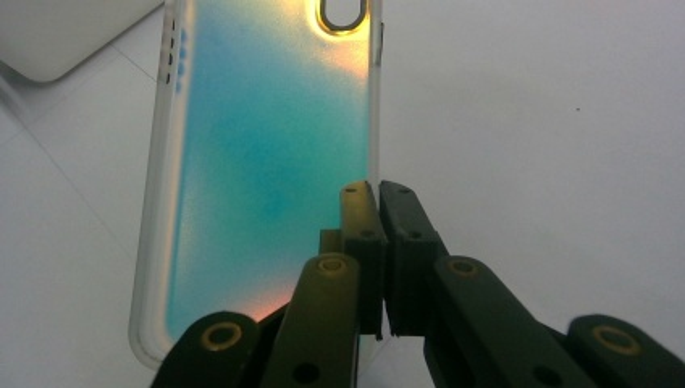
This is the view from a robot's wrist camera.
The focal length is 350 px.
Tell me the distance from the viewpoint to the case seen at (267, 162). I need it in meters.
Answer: 0.103 m.
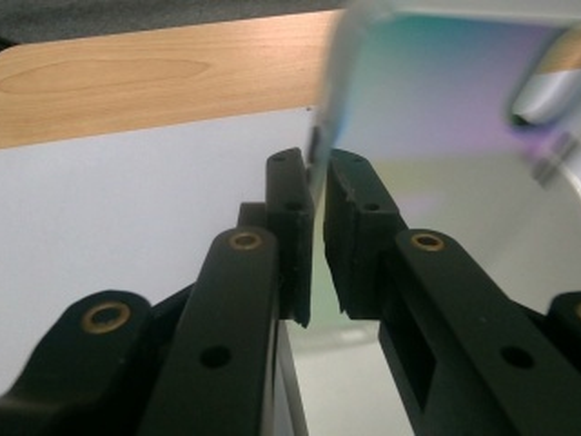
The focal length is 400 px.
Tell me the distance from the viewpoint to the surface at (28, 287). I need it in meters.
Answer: 0.183 m.
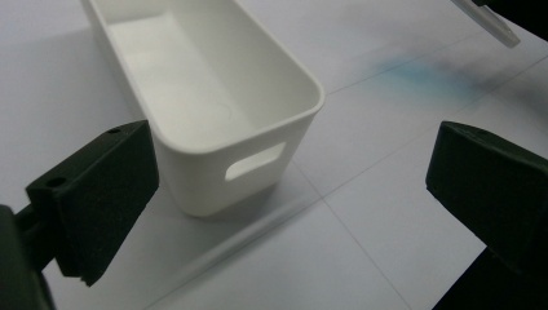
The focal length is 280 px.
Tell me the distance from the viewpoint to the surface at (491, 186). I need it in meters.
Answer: 0.068 m.
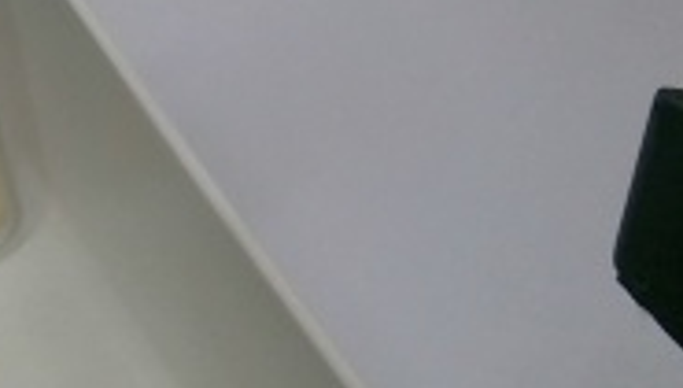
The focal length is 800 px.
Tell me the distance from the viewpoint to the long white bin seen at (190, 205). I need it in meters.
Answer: 0.153 m.
